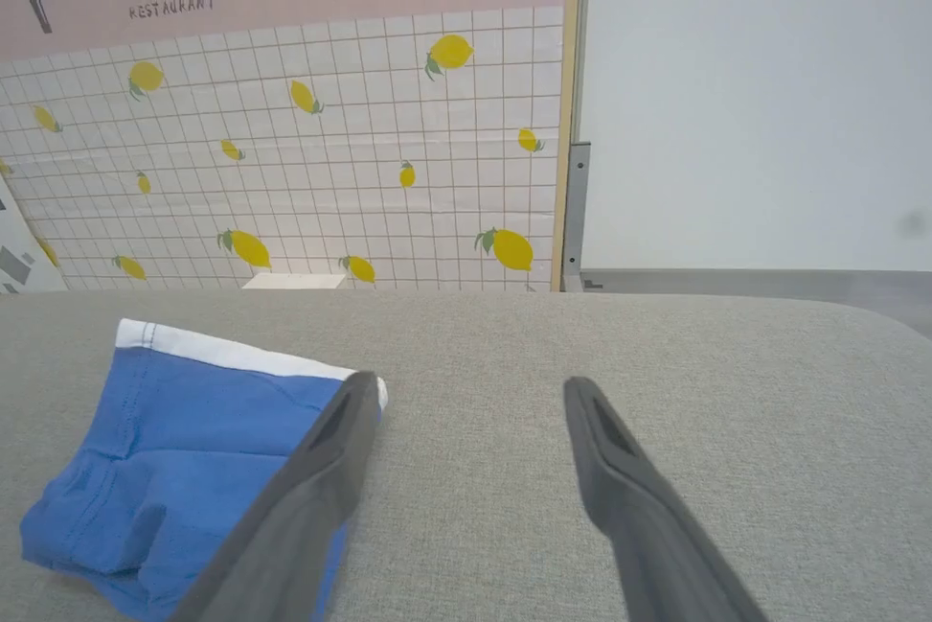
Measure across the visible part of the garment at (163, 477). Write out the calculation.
Real size ≈ 14.4 cm
Edges: (101, 592), (238, 343)
Size in the image = √((238 − 101)² + (592 − 343)²) = 284 px
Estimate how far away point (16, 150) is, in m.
1.022
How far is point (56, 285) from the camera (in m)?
1.233
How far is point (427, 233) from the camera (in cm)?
98.3
